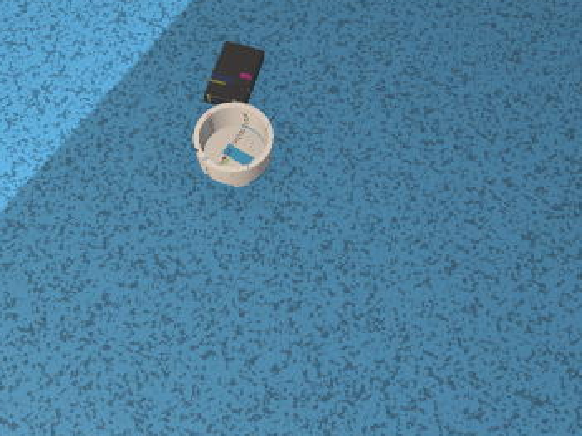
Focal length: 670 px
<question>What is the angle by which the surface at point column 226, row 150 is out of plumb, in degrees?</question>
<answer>90</answer>
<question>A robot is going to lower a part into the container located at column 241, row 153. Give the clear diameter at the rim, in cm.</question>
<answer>6</answer>
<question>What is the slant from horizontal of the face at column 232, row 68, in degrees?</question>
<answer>0</answer>
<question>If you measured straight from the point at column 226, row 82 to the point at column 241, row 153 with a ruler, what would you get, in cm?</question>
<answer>7</answer>
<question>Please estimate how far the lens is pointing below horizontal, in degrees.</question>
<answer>66</answer>
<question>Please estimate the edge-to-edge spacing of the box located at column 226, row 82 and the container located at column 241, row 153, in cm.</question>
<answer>1</answer>
